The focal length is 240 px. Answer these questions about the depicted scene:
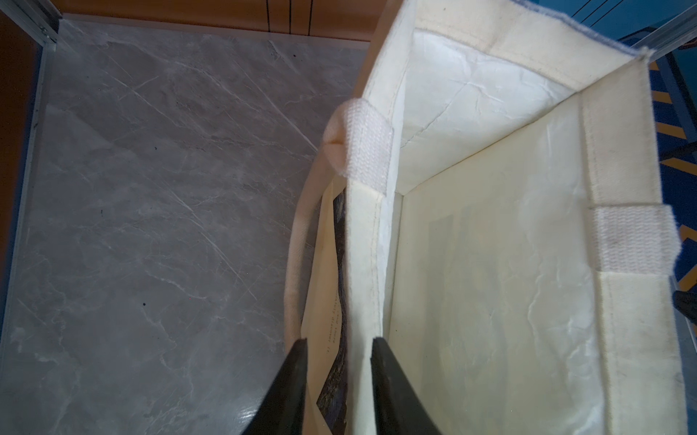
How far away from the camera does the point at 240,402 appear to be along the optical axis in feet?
1.02

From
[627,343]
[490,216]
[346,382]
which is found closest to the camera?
[346,382]

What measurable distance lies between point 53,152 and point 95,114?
0.07 m

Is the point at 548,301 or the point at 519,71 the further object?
the point at 548,301

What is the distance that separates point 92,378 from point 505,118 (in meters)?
0.50

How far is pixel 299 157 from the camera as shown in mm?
392

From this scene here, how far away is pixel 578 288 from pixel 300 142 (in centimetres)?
36.1

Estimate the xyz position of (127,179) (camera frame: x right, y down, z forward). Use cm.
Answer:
(-29.4, -4.4, 33.5)

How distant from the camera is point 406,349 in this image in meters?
0.31

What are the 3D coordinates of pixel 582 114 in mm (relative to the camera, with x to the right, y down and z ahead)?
(160, -62, 162)

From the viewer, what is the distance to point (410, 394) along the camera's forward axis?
0.07 m

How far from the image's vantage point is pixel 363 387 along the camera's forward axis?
0.09 m

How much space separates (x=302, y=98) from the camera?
41.4cm

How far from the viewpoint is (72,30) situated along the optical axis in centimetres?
35.8

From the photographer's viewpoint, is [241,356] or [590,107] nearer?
[590,107]

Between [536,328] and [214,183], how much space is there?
15.60 inches

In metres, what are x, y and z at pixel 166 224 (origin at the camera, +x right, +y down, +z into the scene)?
(-0.240, 0.014, 0.334)

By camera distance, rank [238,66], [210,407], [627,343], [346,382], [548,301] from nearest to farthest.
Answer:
[346,382], [627,343], [548,301], [210,407], [238,66]

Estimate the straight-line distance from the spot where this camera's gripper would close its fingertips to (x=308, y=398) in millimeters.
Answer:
43

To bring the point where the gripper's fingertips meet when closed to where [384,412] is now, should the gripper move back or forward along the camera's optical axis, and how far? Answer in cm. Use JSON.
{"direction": "back", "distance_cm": 2.4}

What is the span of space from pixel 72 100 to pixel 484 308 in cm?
57.1

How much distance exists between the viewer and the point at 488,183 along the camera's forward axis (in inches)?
8.98

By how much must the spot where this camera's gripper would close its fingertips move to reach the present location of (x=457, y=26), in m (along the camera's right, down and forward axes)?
(0.065, -0.149, 0.041)

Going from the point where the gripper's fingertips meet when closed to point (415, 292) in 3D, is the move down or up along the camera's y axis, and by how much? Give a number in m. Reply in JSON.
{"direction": "down", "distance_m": 0.045}

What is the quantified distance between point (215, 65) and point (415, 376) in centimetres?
50.7

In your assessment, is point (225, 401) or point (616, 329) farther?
point (225, 401)

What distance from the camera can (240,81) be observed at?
39.6 cm
